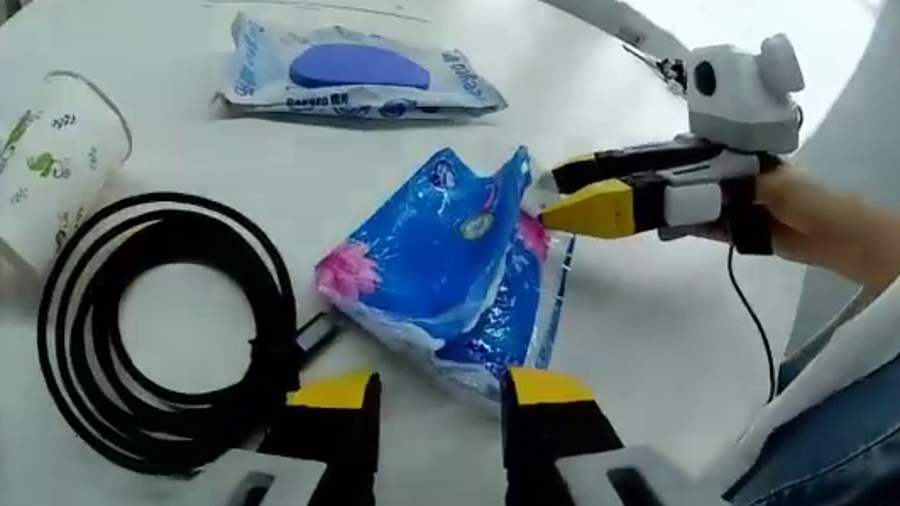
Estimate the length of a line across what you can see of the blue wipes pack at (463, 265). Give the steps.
Physical span ≈ 11.7 cm
Edges: (395, 192), (551, 358)
Span in the image = sqrt((551 - 395)^2 + (358 - 192)^2) = 228 px
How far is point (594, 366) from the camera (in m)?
0.167
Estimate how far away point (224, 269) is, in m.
0.133
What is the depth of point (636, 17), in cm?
206.6
